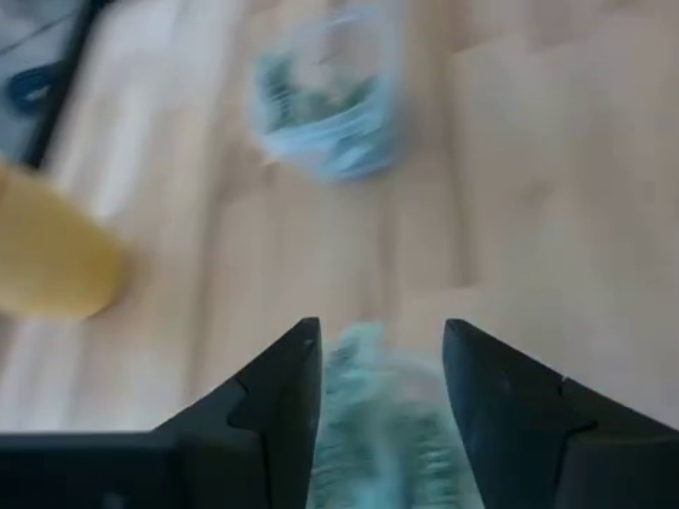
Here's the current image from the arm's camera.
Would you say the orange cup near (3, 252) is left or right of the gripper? left
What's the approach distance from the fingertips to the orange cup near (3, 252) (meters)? 0.14
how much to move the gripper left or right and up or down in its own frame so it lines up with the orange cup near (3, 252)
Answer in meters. 0.20 left and 0.03 down
